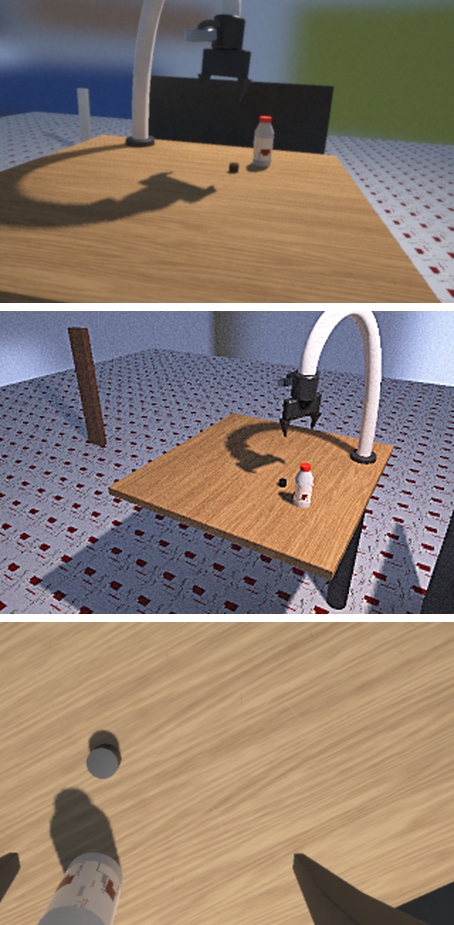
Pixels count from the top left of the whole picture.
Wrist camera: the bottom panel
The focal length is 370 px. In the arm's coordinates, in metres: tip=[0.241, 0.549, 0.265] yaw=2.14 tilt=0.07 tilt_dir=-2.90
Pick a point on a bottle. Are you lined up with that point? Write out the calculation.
Bottle: at (80, 912)
Where the gripper would land: (166, 757)
Offset right in the picture ≈ -0.057 m
Offset up in the picture ≈ -0.087 m
Picture right, in the arm's axes = (cos(yaw), sin(yaw)) = (cos(2.14), sin(2.14)) = (-0.539, 0.842)
Picture up, in the arm's axes = (-sin(yaw), cos(yaw)) = (-0.842, -0.539)
Move = offset right · picture right + offset up · picture up = -0.057 · (-0.539, 0.842) + (-0.087) · (-0.842, -0.539) = (0.104, -0.001) m
New position = tip + move = (0.241, 0.549) + (0.104, -0.001) = (0.345, 0.548) m
Length of the move = √(0.104² + (-0.001)²) = 0.104 m
Lined up (within 0.02 m)? 0.104 ≥ 0.02, so no
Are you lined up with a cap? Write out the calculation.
Cap: at (104, 761)
Where the gripper would land: (166, 757)
Offset right in the picture ≈ -0.048 m
Offset up in the picture ≈ 0.001 m
Picture right, in the arm's axes = (cos(yaw), sin(yaw)) = (cos(2.14), sin(2.14)) = (-0.539, 0.842)
Picture up, in the arm's axes = (-sin(yaw), cos(yaw)) = (-0.842, -0.539)
Move = offset right · picture right + offset up · picture up = -0.048 · (-0.539, 0.842) + 0.001 · (-0.842, -0.539) = (0.025, -0.041) m
New position = tip + move = (0.241, 0.549) + (0.025, -0.041) = (0.266, 0.508) m
Length of the move = √(0.025² + (-0.041)²) = 0.048 m
Lined up (within 0.02 m)? 0.048 ≥ 0.02, so no
